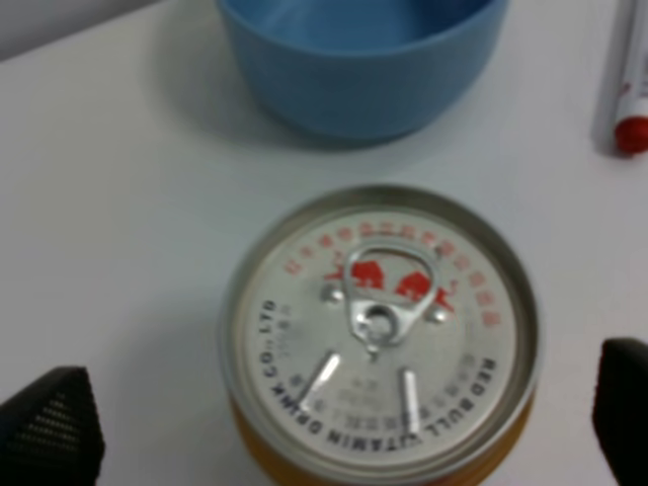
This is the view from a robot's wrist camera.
<question>Camera-to-spot at pixel (x=579, y=137) range?</question>
<answer>around 315 millimeters</answer>
<question>What depth does the camera see the spot at pixel (x=57, y=154) at?</question>
<answer>around 332 millimeters</answer>
<question>Is the distance from the camera to the spot at pixel (x=295, y=172) greater than the distance to the spot at pixel (x=204, y=23)?</question>
<answer>no</answer>
<question>How far away from the viewer does the spot at pixel (x=83, y=300) sit?</question>
<answer>around 284 millimeters</answer>
<question>For the log: distance between the spot at pixel (x=204, y=23) and the spot at pixel (x=579, y=137)?</question>
<answer>around 229 millimeters</answer>
